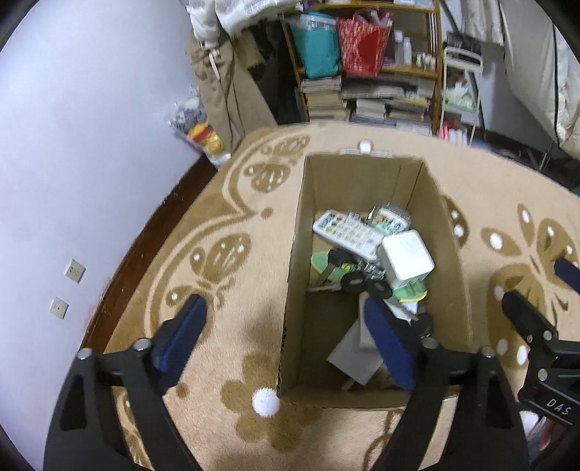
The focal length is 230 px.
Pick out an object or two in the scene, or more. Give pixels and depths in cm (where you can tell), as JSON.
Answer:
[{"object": "white remote", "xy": [348, 234], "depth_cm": 27.4}, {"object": "small white ball", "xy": [266, 402], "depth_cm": 20.6}, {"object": "purple wall", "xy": [86, 141]}, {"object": "open cardboard box", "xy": [299, 230], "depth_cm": 19.8}, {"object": "small picture tin", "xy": [390, 219], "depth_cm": 27.4}, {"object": "white square case", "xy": [407, 257], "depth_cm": 20.1}]

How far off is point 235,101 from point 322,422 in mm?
1166

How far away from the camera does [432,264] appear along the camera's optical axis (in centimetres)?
19.3

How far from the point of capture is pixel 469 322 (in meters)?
0.125

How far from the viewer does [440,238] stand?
0.619 feet

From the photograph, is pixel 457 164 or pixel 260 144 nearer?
pixel 457 164

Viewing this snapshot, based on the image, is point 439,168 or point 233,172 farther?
point 233,172

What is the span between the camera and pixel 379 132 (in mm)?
437

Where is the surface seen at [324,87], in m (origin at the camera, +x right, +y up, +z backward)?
(0.165, 0.684, -0.886)

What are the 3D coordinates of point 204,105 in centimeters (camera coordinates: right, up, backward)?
(-40.8, 62.5, -91.1)

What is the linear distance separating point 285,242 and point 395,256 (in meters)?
0.167

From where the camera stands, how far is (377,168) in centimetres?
24.5

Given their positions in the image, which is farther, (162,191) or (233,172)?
(162,191)

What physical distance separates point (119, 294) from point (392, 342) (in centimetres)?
123.2

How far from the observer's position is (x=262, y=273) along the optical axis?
30.9cm

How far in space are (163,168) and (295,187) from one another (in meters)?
0.946

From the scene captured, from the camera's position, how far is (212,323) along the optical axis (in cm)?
27.9

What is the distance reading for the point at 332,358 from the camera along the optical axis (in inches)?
7.78
